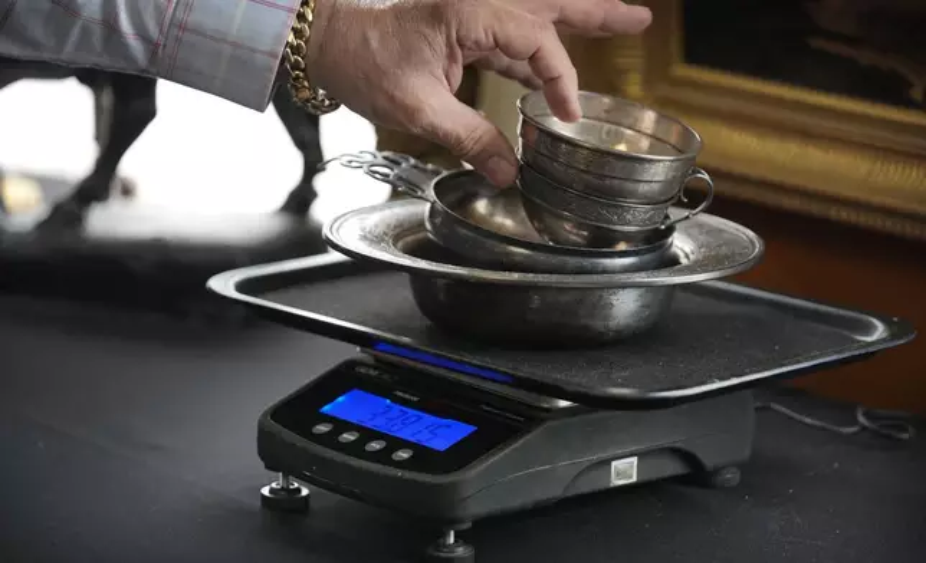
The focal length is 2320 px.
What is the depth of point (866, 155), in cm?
141.9
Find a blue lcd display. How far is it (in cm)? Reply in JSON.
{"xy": [397, 420], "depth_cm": 120.9}
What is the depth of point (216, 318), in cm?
155.6
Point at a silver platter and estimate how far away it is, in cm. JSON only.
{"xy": [406, 226], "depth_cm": 126.9}
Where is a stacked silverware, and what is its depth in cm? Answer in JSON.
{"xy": [606, 173], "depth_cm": 116.5}
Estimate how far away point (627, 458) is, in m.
1.224
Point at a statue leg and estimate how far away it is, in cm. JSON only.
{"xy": [112, 141], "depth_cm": 159.0}
